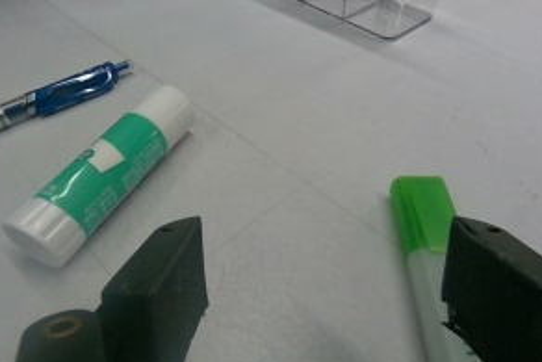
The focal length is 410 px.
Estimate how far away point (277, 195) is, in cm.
18.7
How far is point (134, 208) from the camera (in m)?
0.180
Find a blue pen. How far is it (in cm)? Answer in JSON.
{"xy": [88, 84], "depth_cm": 22.9}
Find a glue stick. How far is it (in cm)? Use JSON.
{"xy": [62, 216], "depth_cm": 14.9}
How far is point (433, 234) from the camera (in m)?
0.156
